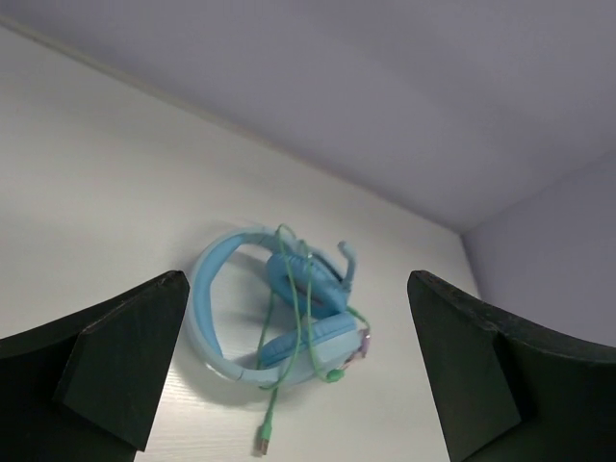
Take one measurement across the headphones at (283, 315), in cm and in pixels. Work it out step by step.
Actual span ≈ 20.1 cm
Edge pixels: (229, 233), (328, 382)
Span in pixels = √((328 - 229)² + (382 - 233)²) = 179 px
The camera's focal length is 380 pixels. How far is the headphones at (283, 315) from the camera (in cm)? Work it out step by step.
Distance from the camera = focal length · actual span / span in pixels = 380 · 20.1 / 179 = 42.7 cm
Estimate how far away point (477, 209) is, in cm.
86.2
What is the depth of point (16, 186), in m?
0.374
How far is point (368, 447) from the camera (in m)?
0.470
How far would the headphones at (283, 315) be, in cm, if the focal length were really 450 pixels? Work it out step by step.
Distance from the camera = focal length · actual span / span in pixels = 450 · 20.1 / 179 = 50.5 cm
